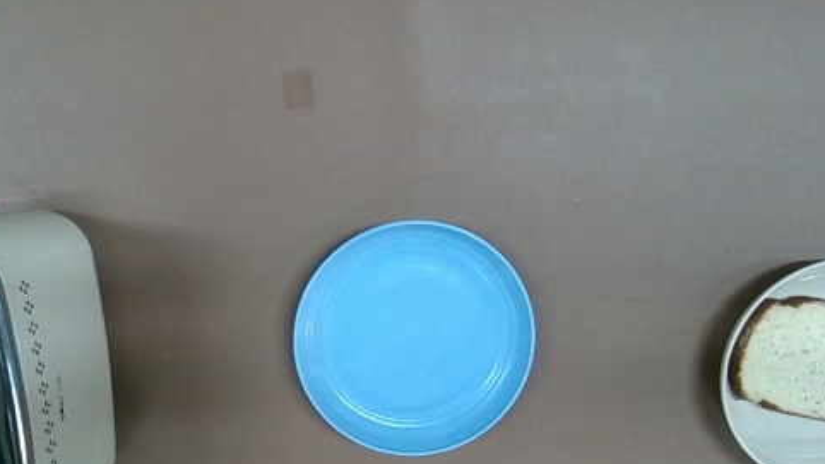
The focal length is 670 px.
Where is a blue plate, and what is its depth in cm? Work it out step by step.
Pixel: (415, 319)
Edge pixels: (295, 338), (534, 338)
Span in the image = 534 - 295 = 239 px
Physical span ≈ 19.9 cm
Depth = focal length × physical span / span in the image = 670 × 19.9 / 239 = 55.8 cm
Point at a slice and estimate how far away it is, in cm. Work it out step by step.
Pixel: (795, 356)
Edge pixels: (790, 413), (809, 298)
Span in the image = √((809 - 790)² + (413 - 298)²) = 117 px
Physical span ≈ 10.0 cm
Depth = focal length × physical span / span in the image = 670 × 10.0 / 117 = 57.3 cm
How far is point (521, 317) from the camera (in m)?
0.55
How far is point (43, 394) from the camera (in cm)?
42.2
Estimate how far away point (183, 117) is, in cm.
54.2
